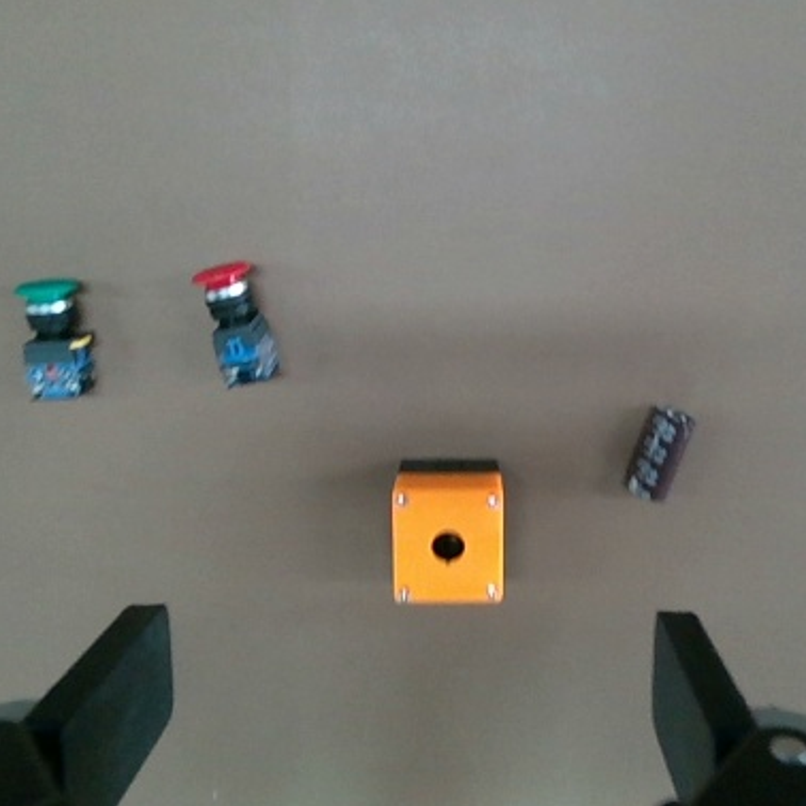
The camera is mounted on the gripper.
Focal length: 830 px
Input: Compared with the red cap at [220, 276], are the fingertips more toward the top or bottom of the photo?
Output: bottom
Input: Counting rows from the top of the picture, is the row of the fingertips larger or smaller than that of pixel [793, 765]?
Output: smaller
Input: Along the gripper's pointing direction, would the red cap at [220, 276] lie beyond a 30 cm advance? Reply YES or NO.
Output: YES
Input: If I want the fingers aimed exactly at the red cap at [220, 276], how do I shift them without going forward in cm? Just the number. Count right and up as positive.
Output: -14.9, 5.2
